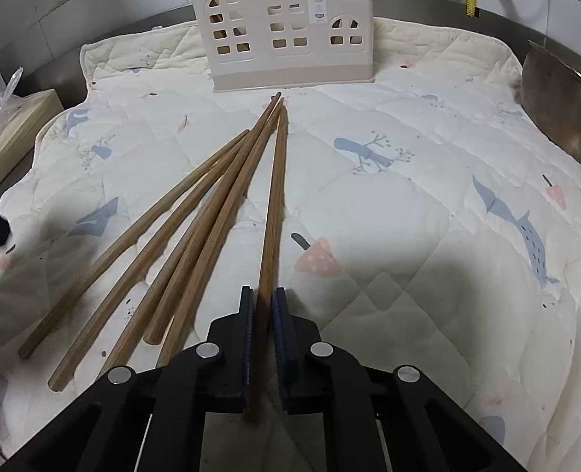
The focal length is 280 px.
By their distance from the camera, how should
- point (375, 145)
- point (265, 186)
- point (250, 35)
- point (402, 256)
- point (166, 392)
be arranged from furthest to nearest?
1. point (250, 35)
2. point (375, 145)
3. point (265, 186)
4. point (402, 256)
5. point (166, 392)

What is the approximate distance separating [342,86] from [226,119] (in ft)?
0.438

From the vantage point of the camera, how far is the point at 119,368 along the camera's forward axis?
0.208 ft

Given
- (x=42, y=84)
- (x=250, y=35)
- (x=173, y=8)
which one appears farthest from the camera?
(x=42, y=84)

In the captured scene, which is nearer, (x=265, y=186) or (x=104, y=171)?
(x=265, y=186)

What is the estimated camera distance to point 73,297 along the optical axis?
134 mm

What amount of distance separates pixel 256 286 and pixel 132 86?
0.399 metres

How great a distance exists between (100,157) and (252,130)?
0.526 feet

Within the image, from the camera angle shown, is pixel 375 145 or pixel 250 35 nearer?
pixel 375 145

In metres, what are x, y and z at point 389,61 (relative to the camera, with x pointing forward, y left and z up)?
(0.328, -0.147, 0.241)

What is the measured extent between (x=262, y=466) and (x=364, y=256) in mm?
109

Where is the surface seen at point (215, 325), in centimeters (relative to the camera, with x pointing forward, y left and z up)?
(9.6, 2.6, -3.3)

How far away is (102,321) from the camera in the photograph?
123mm

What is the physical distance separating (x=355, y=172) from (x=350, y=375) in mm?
142

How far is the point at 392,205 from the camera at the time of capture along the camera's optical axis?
163mm

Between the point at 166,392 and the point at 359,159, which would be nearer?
the point at 166,392

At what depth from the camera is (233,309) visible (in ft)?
0.419

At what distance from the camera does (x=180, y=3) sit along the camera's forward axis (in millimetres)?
311

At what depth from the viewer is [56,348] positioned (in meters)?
0.112

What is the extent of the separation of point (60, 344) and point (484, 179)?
29.9 cm

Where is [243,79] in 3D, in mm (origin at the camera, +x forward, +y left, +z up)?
(282, 50, 176)

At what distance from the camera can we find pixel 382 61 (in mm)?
328

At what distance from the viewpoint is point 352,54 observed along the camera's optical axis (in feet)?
0.856
